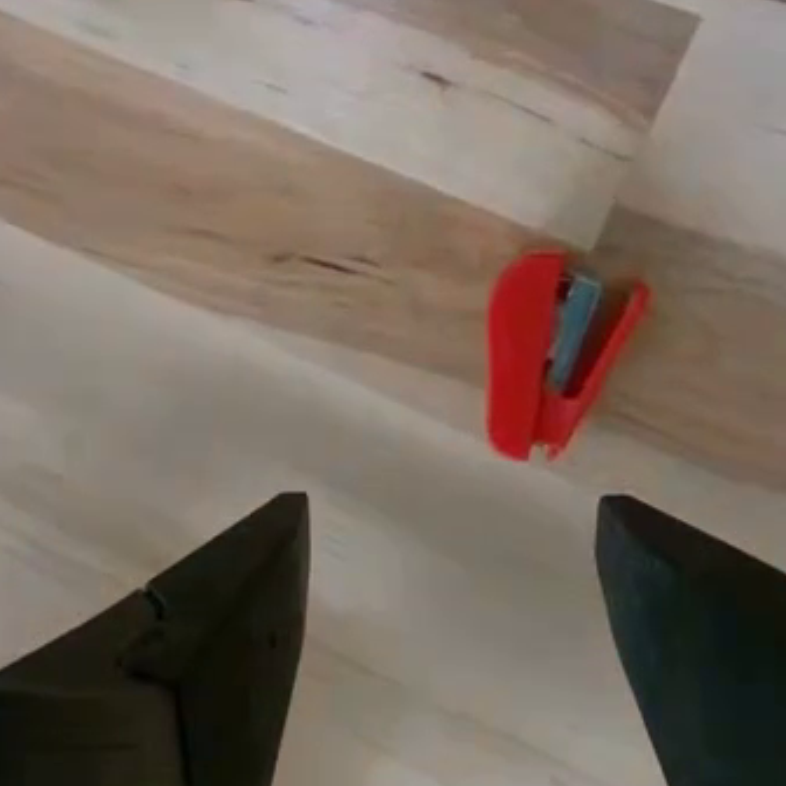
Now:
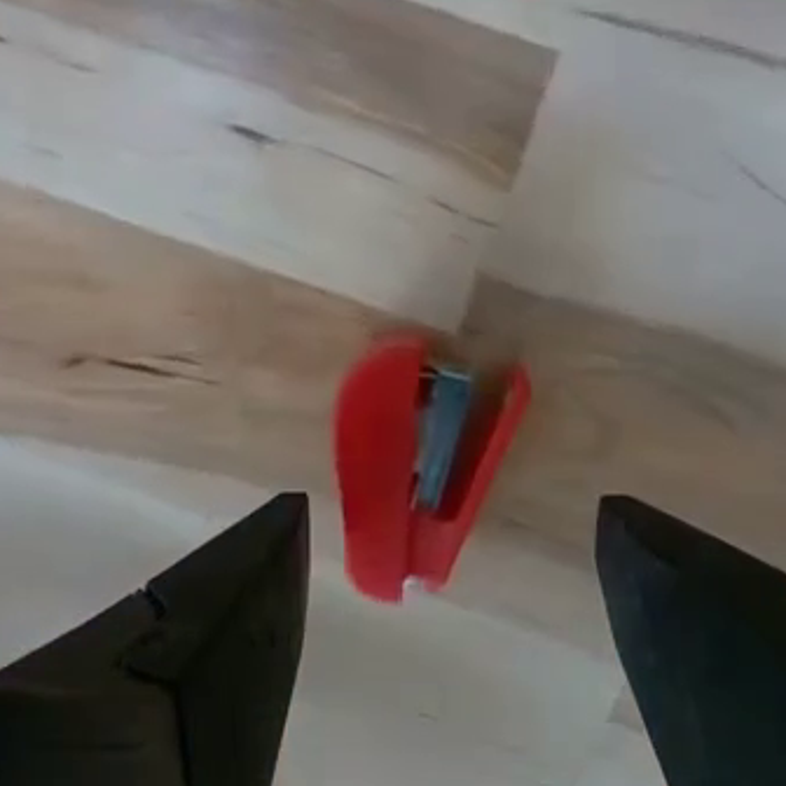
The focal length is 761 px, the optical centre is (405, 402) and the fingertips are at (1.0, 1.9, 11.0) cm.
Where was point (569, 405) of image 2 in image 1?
[682, 314]
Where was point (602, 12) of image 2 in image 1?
out of view
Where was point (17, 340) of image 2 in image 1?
[235, 238]
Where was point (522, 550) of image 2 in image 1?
[631, 435]
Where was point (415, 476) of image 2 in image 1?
[548, 361]
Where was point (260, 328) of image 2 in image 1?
[431, 238]
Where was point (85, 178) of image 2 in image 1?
[303, 110]
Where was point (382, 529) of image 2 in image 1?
[518, 402]
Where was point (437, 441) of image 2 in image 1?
[567, 335]
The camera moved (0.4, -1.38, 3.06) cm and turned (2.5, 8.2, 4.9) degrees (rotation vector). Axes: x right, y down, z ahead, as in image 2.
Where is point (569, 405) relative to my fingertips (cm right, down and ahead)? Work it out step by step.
Same point in image 1: (682, 314)
Lens distortion: small
With the camera's turn undone = (682, 314) rotated by (-2.5, -8.2, -4.9) degrees = (557, 333)
Shift in y = 333 - 405 = -72 px
Pixels from centre = 333 - 402 = -69 px
Depth = (focal length · move down - pixels from centre · move ahead) / shift = (761 · (-1.38) - (-69) · 3.06) / (-72) = (-1050.18 - (-211.14)) / (-72) = -839.04 / (-72) = 11.7 cm
Right of the camera = (x - centre x) · depth / focal length = (569 - 405) · 11.7 / 761 = 2.5 cm
Down from the camera = (y - centre y) · depth / focal length = (405 - 402) · 11.7 / 761 = 0.0 cm
Offset = (right, down, depth) - fingertips = (2.5, 0.0, 11.7) - (1.0, 1.9, 11.0) = (1.5, -1.9, 0.7) cm
Between the fingers? maybe
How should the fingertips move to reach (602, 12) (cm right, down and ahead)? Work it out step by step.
Same point in image 1: out of view, so can't triangulate
Estimated depth ≈ 10.7 cm
Right of the camera = (x - centre x) · depth / focal length = (602 - 405) · 10.7 / 761 = 2.8 cm
Down from the camera = (y - centre y) · depth / focal length = (12 - 402) · 10.7 / 761 = -5.5 cm
Offset = (right, down, depth) - fingertips = (2.8, -5.5, 10.7) - (1.0, 1.9, 11.0) = (1.8, -7.4, -0.3) cm
Between the fingers? no
